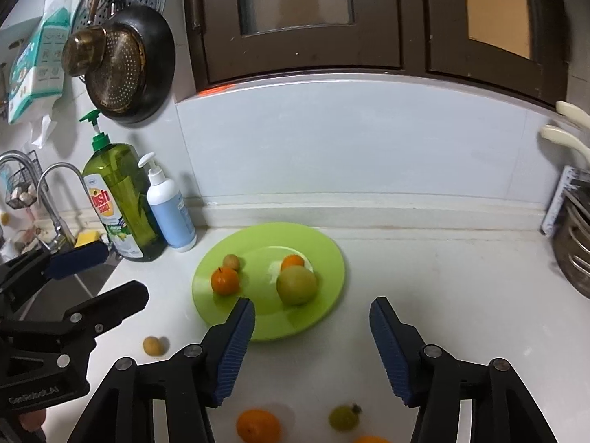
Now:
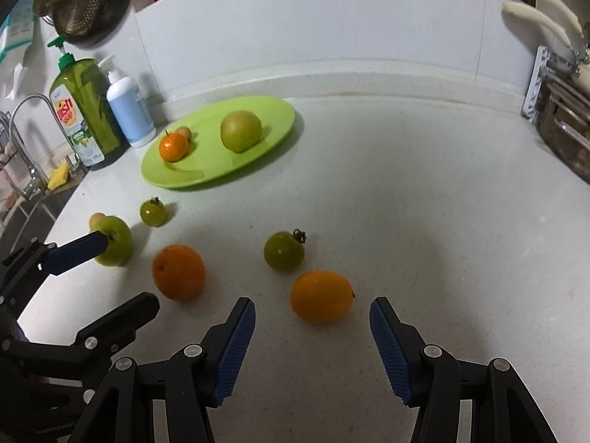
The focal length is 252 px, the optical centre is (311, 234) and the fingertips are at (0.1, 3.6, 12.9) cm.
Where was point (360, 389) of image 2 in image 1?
out of view
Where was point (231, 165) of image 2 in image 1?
[289, 323]
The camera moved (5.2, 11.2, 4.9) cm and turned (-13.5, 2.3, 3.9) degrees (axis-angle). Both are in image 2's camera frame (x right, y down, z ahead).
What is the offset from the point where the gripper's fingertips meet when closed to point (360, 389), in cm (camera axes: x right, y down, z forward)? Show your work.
In image 1: out of view, so can't triangulate
Estimated depth ≈ 12.8 cm
Right of the camera ≈ 2.9 cm
Down from the camera ≈ 9.3 cm
From the fingertips = (right, down, depth) − fingertips = (2.9, 9.3, 12.8) − (0.1, 3.6, 12.9) = (2.8, 5.7, -0.1) cm
Between the fingers? no
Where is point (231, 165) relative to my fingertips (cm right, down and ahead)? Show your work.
In image 1: (289, 323)
Lens distortion: too large to triangulate
Estimated depth ≈ 25.1 cm
Right of the camera ≈ -8.6 cm
Down from the camera ≈ -7.3 cm
From the fingertips = (right, down, depth) − fingertips = (-8.6, -7.3, 25.1) − (0.1, 3.6, 12.9) = (-8.7, -10.9, 12.2) cm
Between the fingers? no
